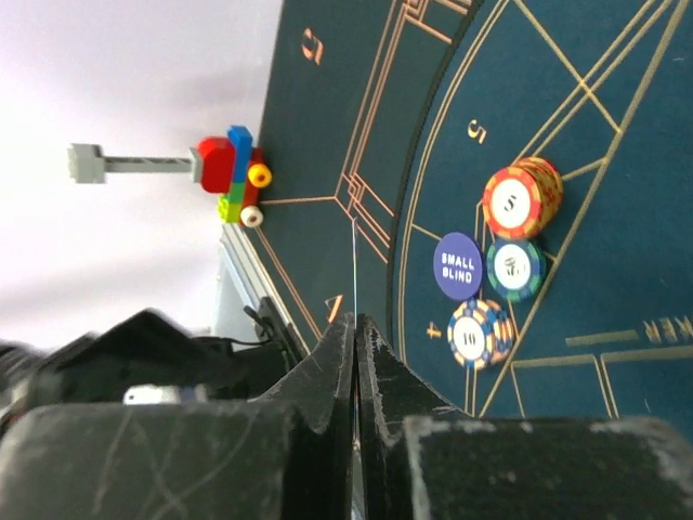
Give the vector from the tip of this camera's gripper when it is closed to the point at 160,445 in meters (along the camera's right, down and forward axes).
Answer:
(-0.016, -0.015, -0.115)

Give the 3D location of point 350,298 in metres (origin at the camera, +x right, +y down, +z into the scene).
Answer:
(0.004, 0.038, 0.469)

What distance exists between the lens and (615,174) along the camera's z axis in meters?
0.23

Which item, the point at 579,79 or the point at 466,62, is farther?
the point at 466,62

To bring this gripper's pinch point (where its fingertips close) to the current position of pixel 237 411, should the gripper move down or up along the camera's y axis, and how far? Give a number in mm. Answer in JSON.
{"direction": "up", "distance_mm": 17}

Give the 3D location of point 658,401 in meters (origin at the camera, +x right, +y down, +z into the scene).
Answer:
(0.152, 0.069, 0.221)

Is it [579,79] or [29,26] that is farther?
[29,26]

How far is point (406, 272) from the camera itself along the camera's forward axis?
38.2cm

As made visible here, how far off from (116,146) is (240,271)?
9.61 inches

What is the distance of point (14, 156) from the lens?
574 millimetres

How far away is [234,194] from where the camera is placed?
616mm

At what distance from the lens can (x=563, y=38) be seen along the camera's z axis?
0.25 metres

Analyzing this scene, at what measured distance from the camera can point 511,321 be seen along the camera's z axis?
29.5cm

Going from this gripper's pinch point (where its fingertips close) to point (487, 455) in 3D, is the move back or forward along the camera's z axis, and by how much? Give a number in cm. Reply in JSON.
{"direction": "back", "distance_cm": 11.6}

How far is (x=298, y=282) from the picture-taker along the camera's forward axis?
1.864 ft

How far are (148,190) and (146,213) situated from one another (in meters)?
0.04

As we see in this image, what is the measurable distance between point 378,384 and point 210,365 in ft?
0.83

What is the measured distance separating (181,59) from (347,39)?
0.26 m

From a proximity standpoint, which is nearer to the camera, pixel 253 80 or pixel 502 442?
pixel 502 442

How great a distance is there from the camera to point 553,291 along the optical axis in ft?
0.88

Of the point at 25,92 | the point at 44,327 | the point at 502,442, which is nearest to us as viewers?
the point at 502,442

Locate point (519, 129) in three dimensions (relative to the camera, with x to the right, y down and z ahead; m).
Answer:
(0.103, -0.078, 0.277)

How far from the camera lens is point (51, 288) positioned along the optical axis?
71.0cm

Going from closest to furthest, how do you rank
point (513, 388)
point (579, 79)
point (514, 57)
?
point (579, 79), point (514, 57), point (513, 388)

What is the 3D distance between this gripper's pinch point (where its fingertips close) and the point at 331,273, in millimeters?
348

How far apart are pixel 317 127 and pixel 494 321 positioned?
296 mm

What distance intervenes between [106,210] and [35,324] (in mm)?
232
